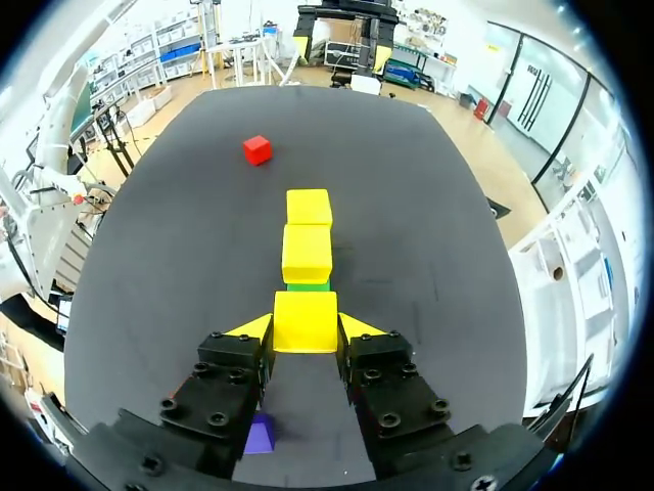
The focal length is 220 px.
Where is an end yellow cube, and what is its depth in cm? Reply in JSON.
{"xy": [308, 205], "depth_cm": 14.9}
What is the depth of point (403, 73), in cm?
273.8
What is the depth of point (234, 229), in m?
0.24
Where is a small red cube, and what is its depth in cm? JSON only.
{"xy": [258, 148], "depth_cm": 27.8}
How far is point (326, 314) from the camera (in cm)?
11.1
